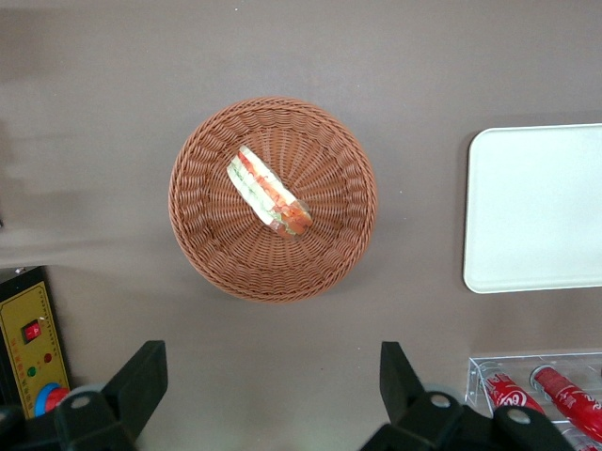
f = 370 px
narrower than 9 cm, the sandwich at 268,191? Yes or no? Yes
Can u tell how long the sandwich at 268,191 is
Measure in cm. 15 cm
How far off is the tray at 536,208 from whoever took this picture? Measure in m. 0.58 m
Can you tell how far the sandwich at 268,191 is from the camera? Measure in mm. 459 mm
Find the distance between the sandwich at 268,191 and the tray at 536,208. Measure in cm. 43 cm
